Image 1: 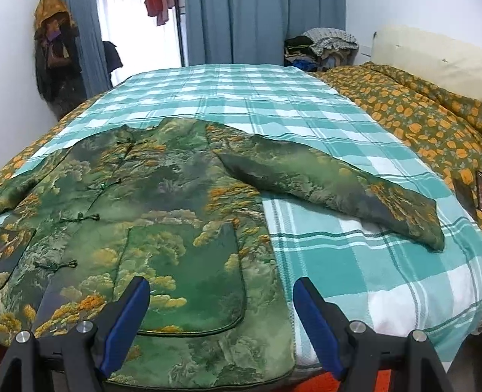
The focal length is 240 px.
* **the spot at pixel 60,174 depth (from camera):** 17 inches
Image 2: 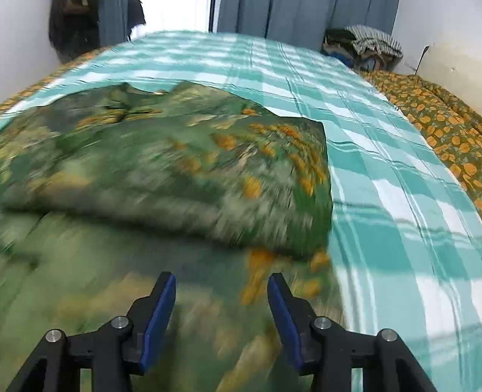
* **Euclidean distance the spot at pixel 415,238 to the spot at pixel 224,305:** 11 inches
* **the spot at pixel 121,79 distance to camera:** 20 inches
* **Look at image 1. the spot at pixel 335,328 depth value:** 3 inches
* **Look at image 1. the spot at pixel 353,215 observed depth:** 13 inches
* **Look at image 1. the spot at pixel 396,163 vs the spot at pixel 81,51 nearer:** the spot at pixel 396,163
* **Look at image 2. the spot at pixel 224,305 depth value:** 6 inches
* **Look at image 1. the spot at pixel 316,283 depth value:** 10 inches
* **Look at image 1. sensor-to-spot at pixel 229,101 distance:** 33 inches
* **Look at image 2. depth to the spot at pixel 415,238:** 10 inches
